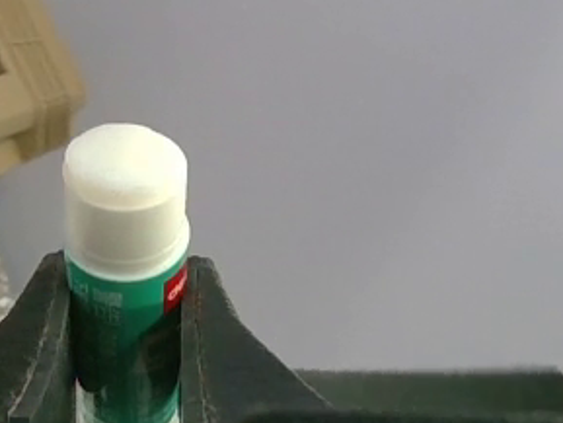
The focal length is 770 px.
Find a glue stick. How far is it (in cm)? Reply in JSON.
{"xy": [127, 227], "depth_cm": 10.8}
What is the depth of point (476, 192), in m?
0.688
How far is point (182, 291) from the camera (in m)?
0.122
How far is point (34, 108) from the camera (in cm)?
55.6
